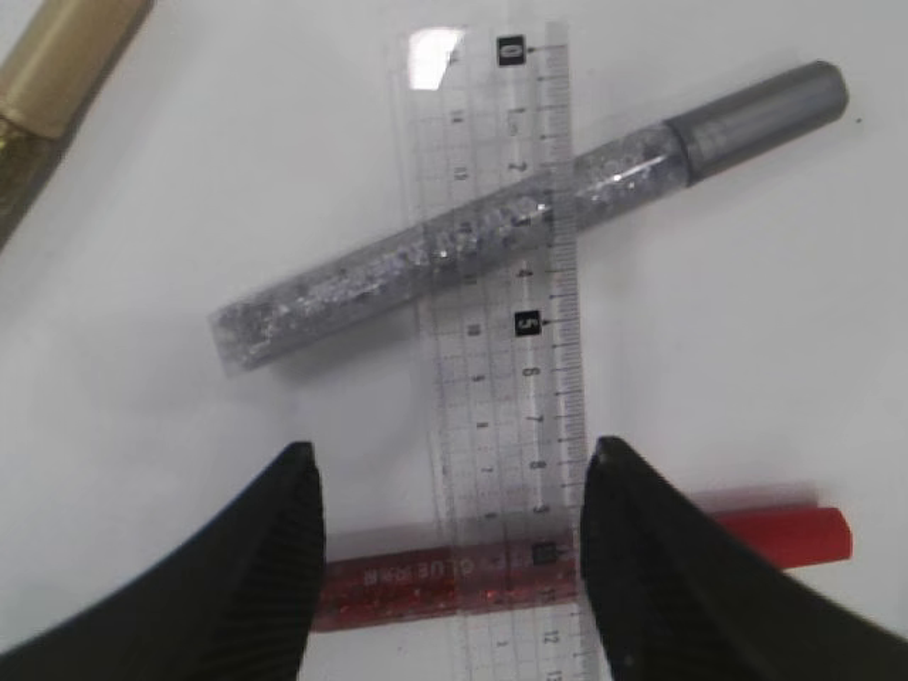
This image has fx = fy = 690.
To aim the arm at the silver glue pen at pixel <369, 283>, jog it 1.5 cm to the left and 2.4 cm up.
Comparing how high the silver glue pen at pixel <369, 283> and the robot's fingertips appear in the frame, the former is higher.
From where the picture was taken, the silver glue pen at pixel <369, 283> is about 13.3 cm away.
